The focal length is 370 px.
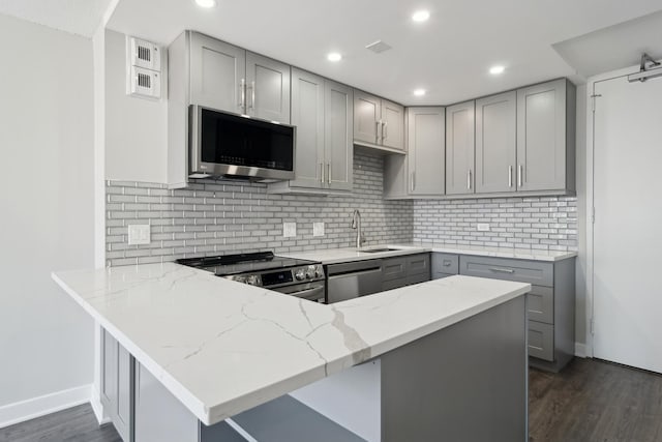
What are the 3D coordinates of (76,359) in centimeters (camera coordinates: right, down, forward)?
(-181, 98, 260)

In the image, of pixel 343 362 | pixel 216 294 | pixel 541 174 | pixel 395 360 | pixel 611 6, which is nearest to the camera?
pixel 343 362

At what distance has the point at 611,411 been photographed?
2395 mm

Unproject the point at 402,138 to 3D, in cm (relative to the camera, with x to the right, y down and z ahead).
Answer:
(78, -89, 397)

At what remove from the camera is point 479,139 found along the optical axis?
369cm

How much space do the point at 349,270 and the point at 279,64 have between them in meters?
1.68

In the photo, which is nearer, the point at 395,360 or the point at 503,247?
the point at 395,360

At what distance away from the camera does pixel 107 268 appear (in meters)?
2.23

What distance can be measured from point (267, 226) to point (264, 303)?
1891 millimetres

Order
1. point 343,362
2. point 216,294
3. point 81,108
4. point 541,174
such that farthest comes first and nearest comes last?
point 541,174 > point 81,108 > point 216,294 > point 343,362

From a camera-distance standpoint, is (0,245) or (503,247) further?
(503,247)

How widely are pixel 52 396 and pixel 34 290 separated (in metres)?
0.74

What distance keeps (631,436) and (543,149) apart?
7.26 ft

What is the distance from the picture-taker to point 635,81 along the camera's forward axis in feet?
10.1

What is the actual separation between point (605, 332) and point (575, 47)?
2.42 m

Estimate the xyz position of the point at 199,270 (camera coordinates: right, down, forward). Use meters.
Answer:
(-0.77, 0.29, 2.14)

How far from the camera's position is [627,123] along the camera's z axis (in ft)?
10.3

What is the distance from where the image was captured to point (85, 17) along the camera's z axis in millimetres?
2361

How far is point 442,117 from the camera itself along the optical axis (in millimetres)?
3941

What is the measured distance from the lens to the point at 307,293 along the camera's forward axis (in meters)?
2.57

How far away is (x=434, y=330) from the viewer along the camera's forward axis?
3.39 ft

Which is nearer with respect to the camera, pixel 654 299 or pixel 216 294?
pixel 216 294

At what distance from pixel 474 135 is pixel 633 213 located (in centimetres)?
151
